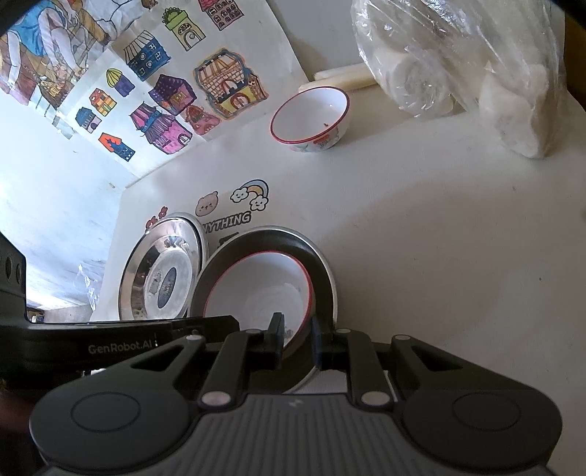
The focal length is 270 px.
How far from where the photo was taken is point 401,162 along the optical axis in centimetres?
22.7

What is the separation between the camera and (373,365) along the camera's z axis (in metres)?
0.07

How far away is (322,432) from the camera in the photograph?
0.04 meters

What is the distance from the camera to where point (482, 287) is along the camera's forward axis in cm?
16.2

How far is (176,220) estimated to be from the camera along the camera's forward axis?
29.7 cm

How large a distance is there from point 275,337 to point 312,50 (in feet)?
1.07

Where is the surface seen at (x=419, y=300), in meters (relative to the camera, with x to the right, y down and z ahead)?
(0.089, 0.034, 0.182)

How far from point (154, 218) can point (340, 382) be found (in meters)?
0.36

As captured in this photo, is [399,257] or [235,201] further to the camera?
[235,201]

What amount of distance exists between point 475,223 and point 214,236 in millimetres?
265

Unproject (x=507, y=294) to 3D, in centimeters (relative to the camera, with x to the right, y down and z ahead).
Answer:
(15.1, 2.9, 15.1)

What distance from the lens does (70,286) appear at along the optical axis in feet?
3.71

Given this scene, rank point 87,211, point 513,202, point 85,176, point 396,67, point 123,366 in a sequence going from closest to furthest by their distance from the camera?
1. point 123,366
2. point 513,202
3. point 396,67
4. point 85,176
5. point 87,211

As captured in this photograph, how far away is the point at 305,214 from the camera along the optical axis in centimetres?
25.5

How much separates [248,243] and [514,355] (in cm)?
21.0

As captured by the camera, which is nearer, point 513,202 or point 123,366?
point 123,366

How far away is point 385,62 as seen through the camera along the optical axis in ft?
0.63

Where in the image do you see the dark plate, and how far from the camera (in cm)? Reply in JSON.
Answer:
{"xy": [311, 253], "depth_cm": 16.4}
